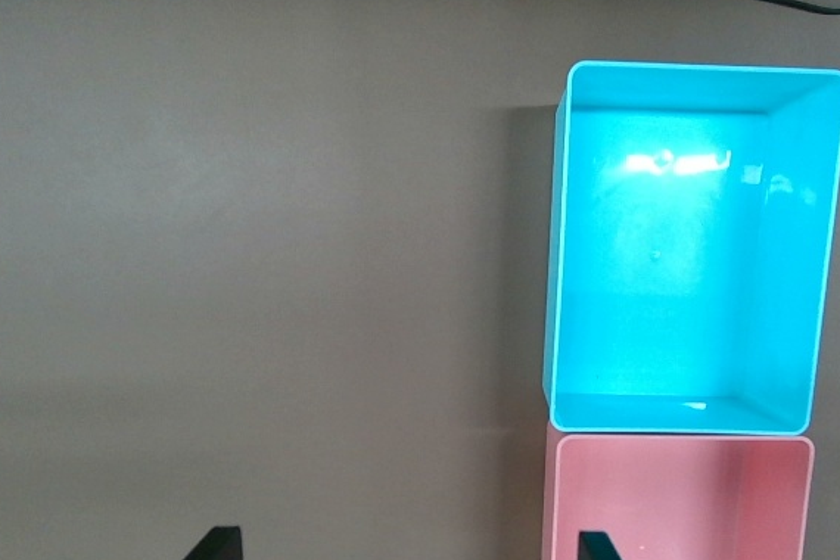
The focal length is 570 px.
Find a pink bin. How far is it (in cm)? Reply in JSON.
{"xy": [703, 515], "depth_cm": 63.3}
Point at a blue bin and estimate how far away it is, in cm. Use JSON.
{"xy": [696, 173], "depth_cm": 58.3}
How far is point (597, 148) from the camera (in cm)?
57.9
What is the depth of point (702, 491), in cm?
62.9
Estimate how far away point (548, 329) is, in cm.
56.1
